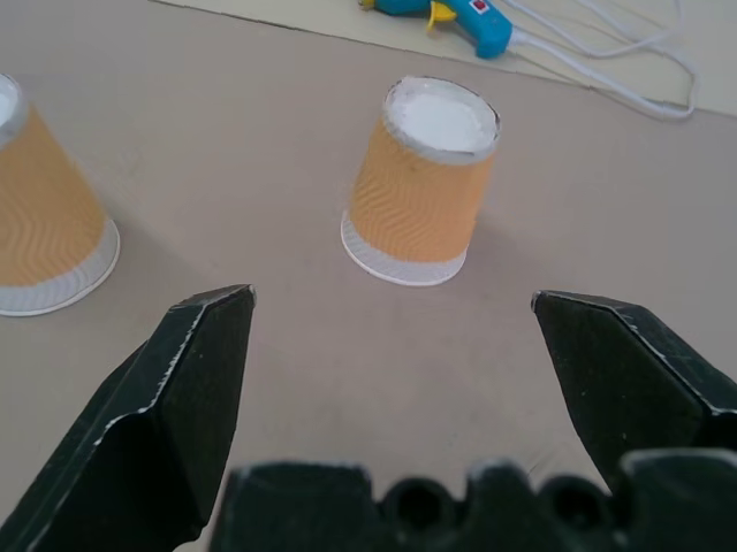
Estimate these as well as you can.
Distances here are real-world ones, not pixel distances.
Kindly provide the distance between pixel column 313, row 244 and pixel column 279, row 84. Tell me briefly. Just about 14.6 cm.
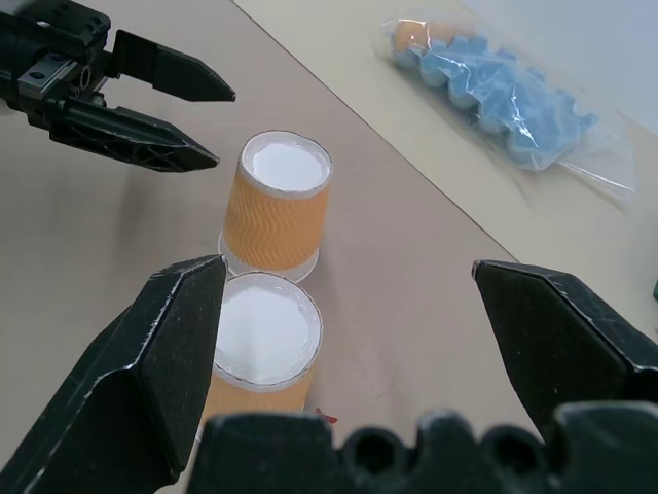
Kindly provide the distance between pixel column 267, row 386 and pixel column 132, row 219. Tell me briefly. Just about 17.7 cm.
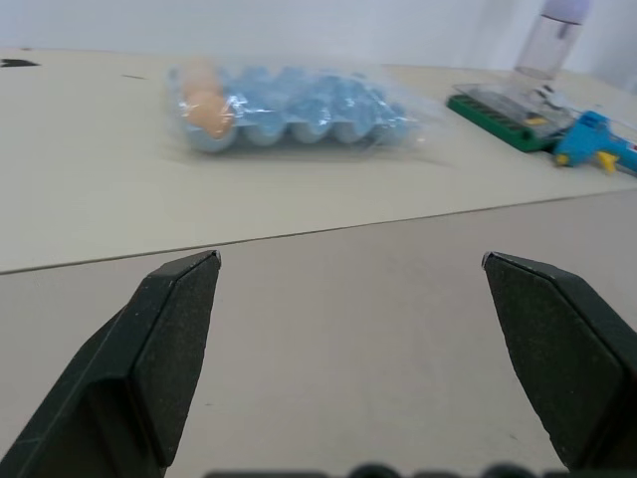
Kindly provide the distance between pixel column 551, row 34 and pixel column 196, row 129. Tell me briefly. Just about 55.3 cm.
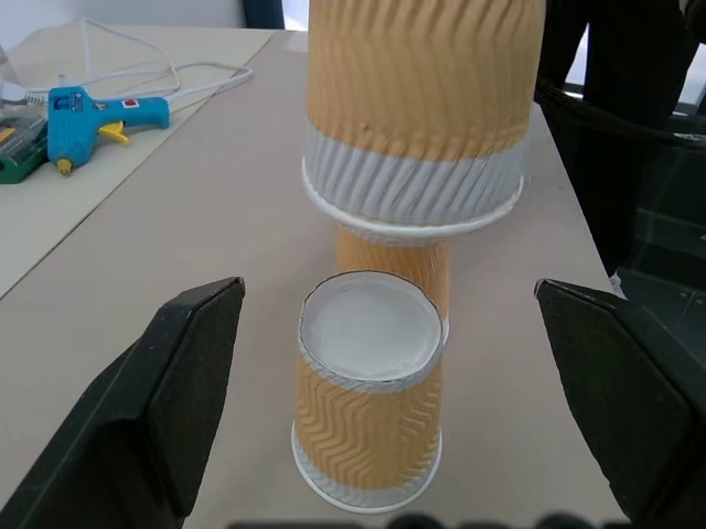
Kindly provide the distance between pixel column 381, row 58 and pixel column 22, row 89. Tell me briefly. Just about 49.3 cm.
